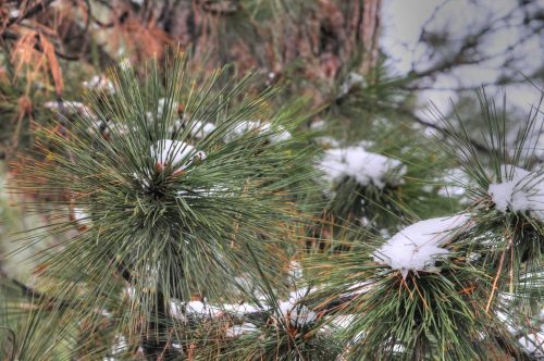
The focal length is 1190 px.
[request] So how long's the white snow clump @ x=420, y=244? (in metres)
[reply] 0.11 m
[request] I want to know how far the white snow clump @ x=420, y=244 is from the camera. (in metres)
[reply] 1.31 m
